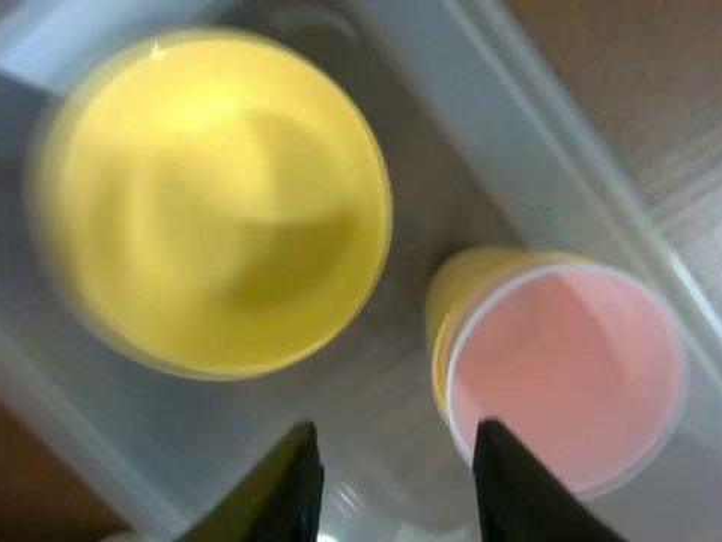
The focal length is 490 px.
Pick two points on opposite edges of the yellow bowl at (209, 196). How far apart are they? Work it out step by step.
Actual size ≈ 12.5 cm
Edges: (90, 77), (335, 333)
Size in pixels = √((335 - 90)² + (333 - 77)²) = 354 px
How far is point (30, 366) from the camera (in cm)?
24.8
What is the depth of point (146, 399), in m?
0.254
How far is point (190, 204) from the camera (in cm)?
21.6
